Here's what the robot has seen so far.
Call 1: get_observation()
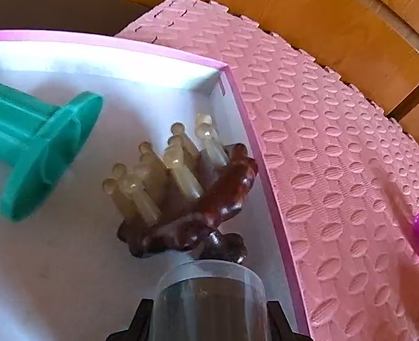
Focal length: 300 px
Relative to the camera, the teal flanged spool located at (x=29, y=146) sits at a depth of 0.103 m.
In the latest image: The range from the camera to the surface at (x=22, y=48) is 0.157 m.
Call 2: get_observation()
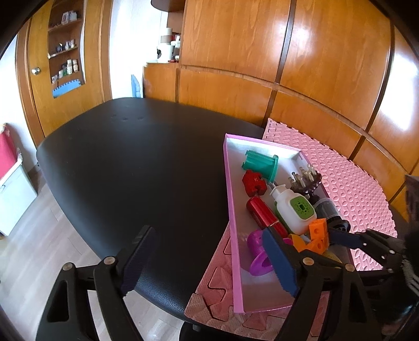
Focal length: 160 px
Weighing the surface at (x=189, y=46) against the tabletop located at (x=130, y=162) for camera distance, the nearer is the tabletop located at (x=130, y=162).
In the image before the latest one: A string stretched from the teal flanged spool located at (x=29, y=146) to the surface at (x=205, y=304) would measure 0.088 m.
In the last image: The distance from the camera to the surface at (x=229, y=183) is 0.221 m.
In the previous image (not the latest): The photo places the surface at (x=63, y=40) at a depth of 0.165 m.
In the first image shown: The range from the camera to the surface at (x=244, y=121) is 0.181 m.
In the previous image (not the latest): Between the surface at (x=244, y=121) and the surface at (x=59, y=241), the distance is 0.122 m.
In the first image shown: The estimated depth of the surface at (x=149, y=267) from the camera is 0.131 m.
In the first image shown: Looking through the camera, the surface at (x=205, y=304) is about 0.086 m away.
